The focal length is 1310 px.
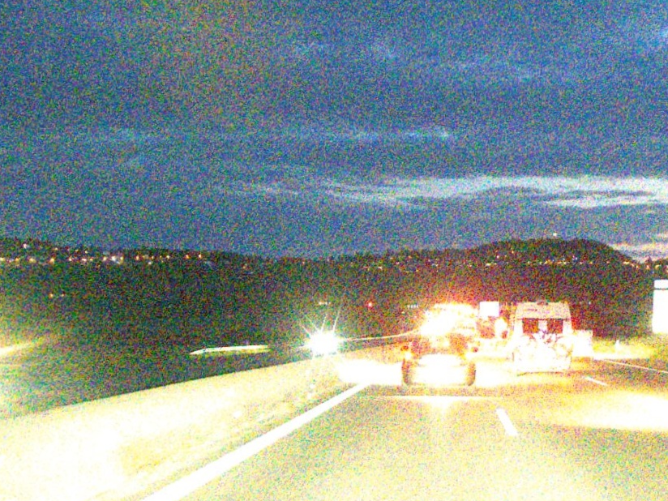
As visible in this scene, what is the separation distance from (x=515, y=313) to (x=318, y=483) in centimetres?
3057

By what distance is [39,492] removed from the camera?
10.9 meters

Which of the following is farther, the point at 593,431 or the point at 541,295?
the point at 541,295

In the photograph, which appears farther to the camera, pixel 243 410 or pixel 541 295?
pixel 541 295

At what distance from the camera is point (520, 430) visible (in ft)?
66.5

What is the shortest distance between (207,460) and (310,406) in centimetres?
1108

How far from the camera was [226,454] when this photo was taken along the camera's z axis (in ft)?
54.1

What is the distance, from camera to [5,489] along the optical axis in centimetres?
1027

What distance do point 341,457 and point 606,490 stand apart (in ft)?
14.1

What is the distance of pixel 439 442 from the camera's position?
18.3 m

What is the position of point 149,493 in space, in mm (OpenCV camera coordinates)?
(-1751, 2209, 12647)

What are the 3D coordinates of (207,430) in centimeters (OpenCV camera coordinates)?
(-169, 231, 1778)

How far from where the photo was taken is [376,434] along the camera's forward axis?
19.7 metres

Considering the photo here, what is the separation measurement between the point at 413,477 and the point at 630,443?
17.9 ft

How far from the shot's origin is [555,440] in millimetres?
18673

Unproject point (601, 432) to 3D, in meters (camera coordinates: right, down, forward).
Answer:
(4.20, 2.72, 20.19)

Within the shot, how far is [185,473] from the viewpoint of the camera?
561 inches

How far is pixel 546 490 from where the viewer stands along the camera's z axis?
12.8 meters

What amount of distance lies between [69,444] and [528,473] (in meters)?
5.05

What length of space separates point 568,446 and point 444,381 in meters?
11.7
